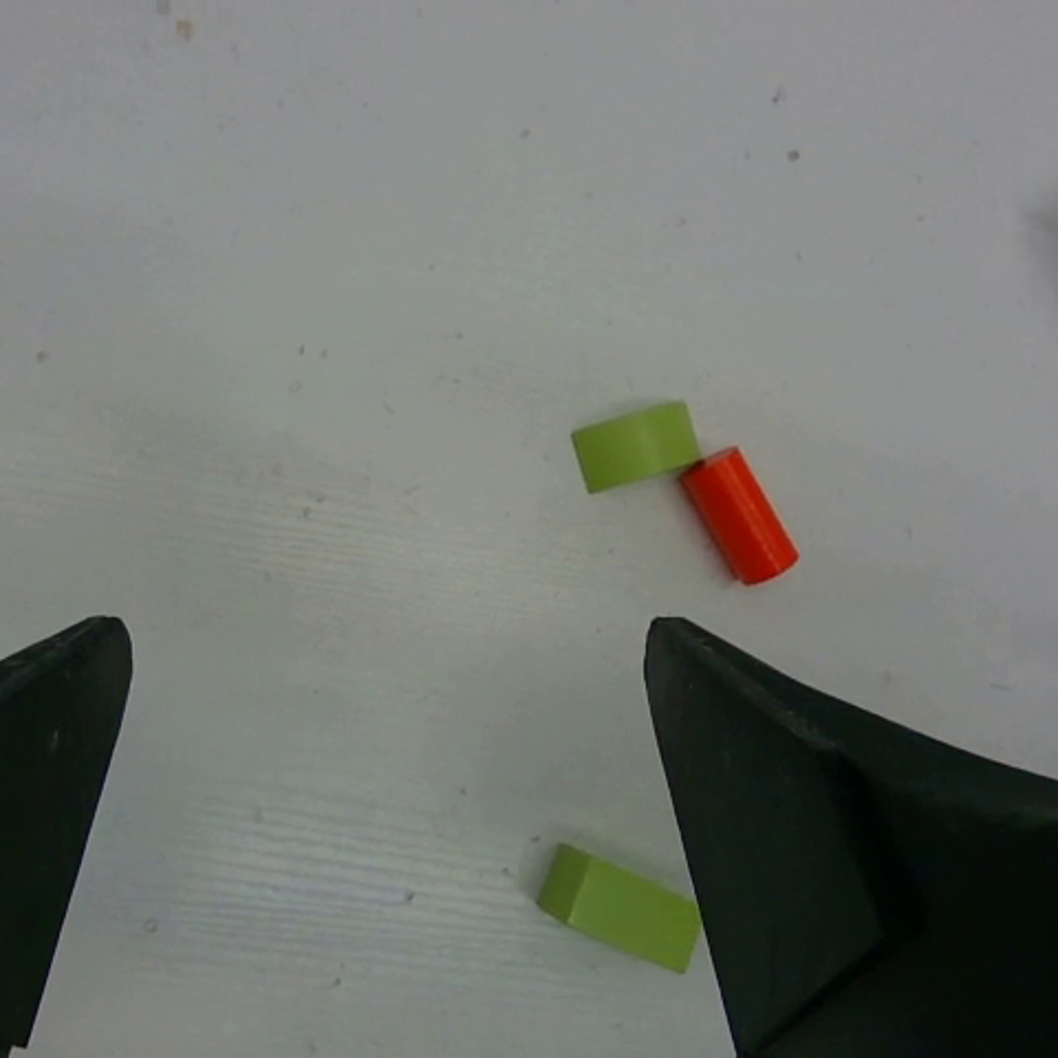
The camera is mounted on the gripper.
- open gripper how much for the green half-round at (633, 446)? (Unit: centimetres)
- Best guess: 2.7 centimetres.
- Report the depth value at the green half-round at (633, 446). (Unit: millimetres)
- That's 326 millimetres.
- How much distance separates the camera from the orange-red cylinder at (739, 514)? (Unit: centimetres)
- That's 33.1 centimetres.
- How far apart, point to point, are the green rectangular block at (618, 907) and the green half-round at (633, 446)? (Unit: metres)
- About 0.165 metres apart.
